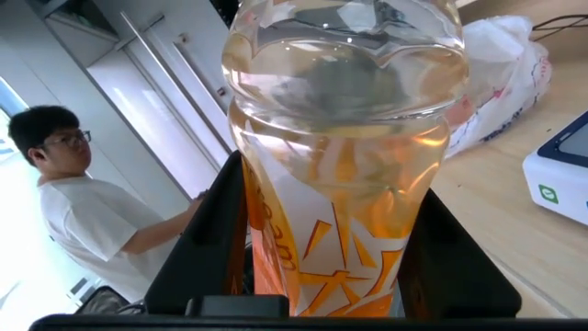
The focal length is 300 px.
<question>what depth is point <449, 256> at
Measure in centimetres.</question>
<answer>7.6</answer>
<question>Is point <571, 60> set back farther from the camera than point <218, 32>?</question>
<answer>no</answer>
<question>Depth reading at point <198, 66>? Measure in centimetres.</question>
<answer>317.2</answer>
<question>So how far away from us is point <75, 183> in this picture? Measure in centimetres.</question>
<answer>97.2</answer>
<question>how far away is point <449, 256> from point <571, 60>
Measure in centimetres.</question>
<answer>65.8</answer>
